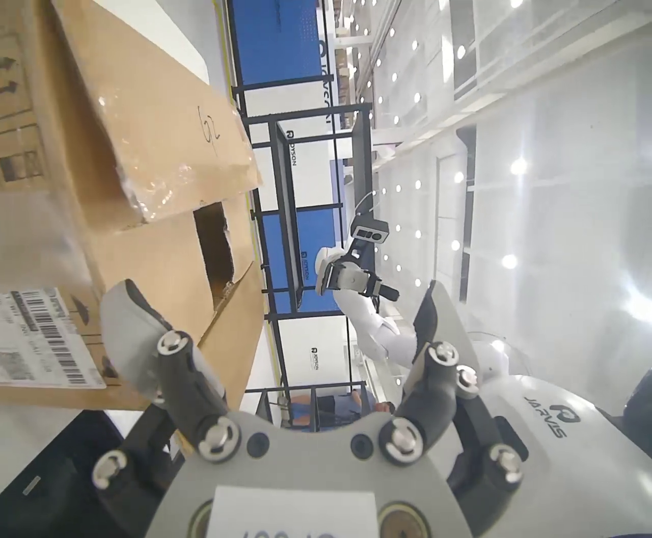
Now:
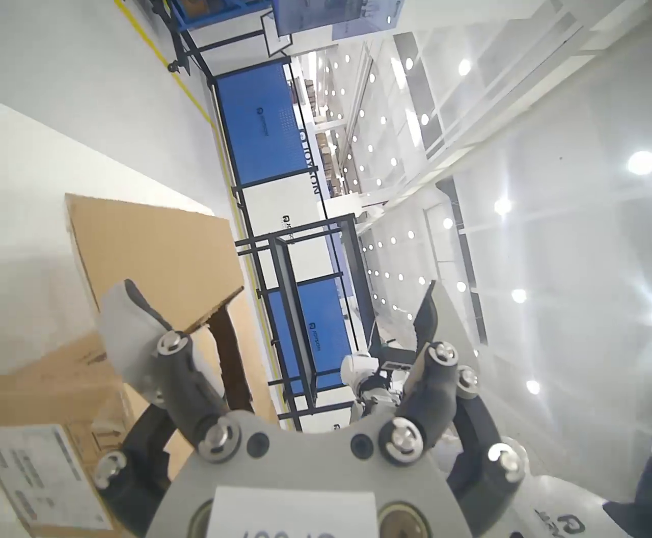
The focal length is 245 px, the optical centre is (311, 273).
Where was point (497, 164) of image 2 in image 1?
[525, 119]
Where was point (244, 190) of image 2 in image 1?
[246, 93]
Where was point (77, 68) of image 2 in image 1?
out of view
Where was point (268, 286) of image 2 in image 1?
[263, 208]
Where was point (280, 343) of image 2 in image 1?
[269, 267]
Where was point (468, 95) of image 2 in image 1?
[513, 32]
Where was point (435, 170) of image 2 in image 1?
[459, 114]
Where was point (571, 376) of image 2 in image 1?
[537, 343]
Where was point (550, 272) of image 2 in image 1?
[546, 243]
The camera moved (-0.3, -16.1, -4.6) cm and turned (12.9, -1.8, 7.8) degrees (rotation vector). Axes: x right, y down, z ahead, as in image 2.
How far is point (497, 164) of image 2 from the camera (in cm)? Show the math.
In image 1: (525, 119)
Lens distortion: too large to triangulate
Depth ~ 427.2 cm
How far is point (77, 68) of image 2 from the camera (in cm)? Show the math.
In image 1: out of view, so can't triangulate
Depth ~ 107.0 cm
